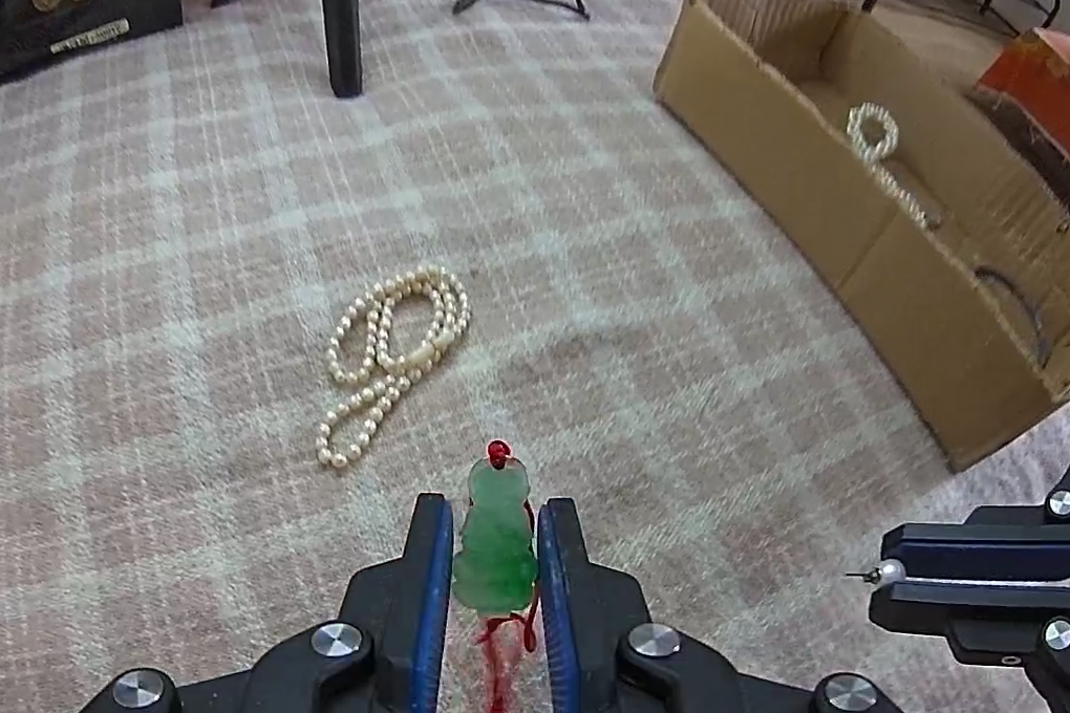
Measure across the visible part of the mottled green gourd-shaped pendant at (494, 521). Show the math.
Physical size ≈ 3.4 cm
Endpoints: (494, 441), (494, 616)
Apparent size = 616 - 441 = 175 px
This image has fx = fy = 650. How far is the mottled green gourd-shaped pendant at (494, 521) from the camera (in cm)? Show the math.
Distance = focal length · physical size / apparent size = 650 · 3.4 / 175 = 12.6 cm
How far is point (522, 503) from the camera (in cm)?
12.2
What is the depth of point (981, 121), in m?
0.288
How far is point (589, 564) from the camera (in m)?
0.098
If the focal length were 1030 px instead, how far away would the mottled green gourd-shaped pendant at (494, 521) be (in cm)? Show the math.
Distance = focal length · physical size / apparent size = 1030 · 3.4 / 175 = 20.0 cm
